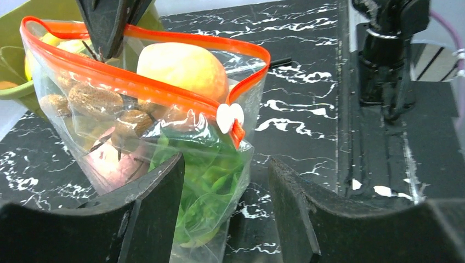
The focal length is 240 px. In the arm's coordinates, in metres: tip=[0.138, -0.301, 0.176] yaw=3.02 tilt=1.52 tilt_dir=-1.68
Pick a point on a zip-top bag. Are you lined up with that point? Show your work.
Zip-top bag: pixel (142, 106)
Where the gripper would land, going straight down: (233, 181)
Offset right in the image ≈ -0.041 m
Offset up in the image ≈ 0.022 m
Image right, in the arm's axes = (cos(yaw), sin(yaw)) = (cos(3.02), sin(3.02)) = (-0.993, 0.121)
Image up, in the arm's axes = (-sin(yaw), cos(yaw)) = (-0.121, -0.993)
Move = offset right × image right + offset up × image up = -0.041 × (-0.993, 0.121) + 0.022 × (-0.121, -0.993) = (0.038, -0.027) m
Goal = tip + move = (0.138, -0.301) + (0.038, -0.027) = (0.176, -0.328) m
Distance to move = √(0.038² + (-0.027)²) = 0.047 m
Lined up (within 0.02 m)? 0.047 ≥ 0.02, so no
